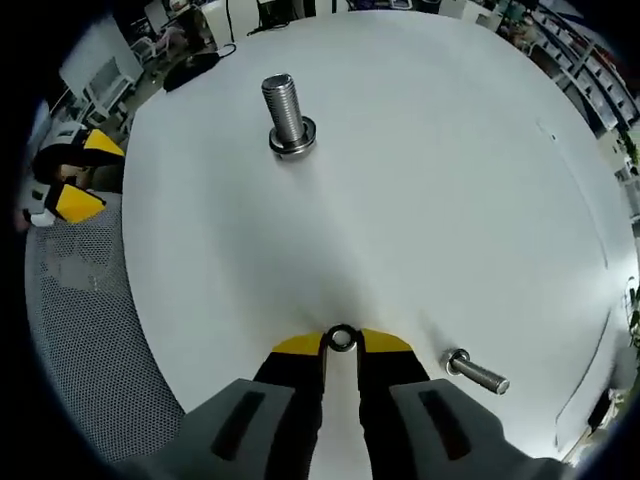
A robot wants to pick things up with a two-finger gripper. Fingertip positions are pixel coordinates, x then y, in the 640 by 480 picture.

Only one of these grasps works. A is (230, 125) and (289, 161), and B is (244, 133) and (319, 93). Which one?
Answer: B

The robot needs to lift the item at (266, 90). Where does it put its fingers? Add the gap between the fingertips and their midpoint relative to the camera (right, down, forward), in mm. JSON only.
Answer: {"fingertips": [[243, 139], [327, 96]], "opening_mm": 67, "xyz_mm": [-32, -85, 124]}

